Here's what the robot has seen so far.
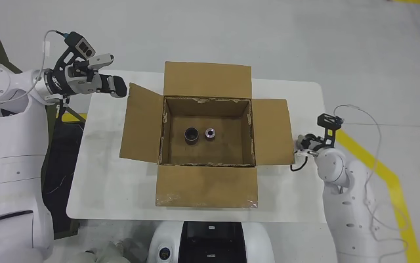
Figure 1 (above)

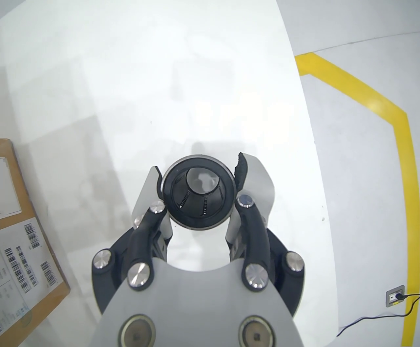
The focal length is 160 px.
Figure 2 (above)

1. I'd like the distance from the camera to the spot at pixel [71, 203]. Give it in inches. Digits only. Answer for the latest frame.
8
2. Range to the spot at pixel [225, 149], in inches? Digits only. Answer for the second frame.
7
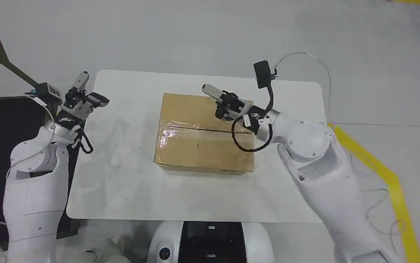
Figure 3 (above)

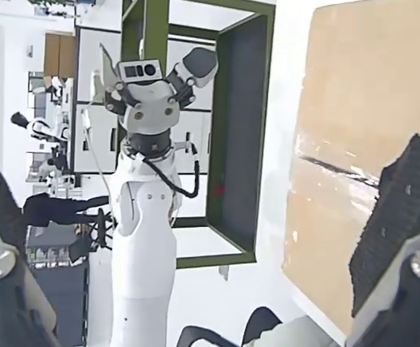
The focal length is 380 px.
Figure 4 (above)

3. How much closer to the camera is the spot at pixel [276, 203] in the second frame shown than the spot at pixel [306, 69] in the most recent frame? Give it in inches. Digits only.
5
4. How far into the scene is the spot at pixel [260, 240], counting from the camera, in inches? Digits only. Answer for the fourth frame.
28
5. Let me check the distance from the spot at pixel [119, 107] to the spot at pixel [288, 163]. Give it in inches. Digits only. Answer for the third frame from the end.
8
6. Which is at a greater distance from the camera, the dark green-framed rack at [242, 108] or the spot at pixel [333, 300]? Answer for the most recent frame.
dark green-framed rack at [242, 108]
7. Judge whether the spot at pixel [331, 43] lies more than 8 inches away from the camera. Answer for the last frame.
Yes.
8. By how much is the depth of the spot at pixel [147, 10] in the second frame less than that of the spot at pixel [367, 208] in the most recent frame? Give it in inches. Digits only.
4
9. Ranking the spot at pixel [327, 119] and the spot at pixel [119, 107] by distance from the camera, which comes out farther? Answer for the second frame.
spot at pixel [327, 119]
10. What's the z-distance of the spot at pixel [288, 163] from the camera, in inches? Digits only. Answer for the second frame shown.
7
